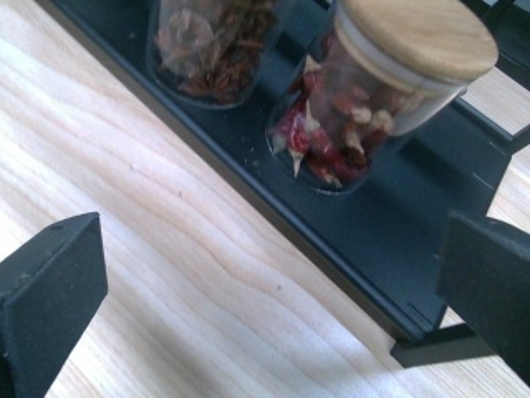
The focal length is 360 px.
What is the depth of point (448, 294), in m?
0.084
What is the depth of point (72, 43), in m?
0.206
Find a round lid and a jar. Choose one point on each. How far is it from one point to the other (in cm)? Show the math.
Round lid: pixel (428, 32), depth ≈ 12.8 cm
Jar: pixel (403, 50), depth ≈ 12.0 cm
Offset across the image ≈ 1.7 cm
Depth offset = 12.8 - 12.0 = 0.8 cm
Distance = sqrt(offset across the image^2 + depth offset^2) = sqrt(1.7^2 + 0.8^2) = 1.9 cm
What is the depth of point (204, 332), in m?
0.149
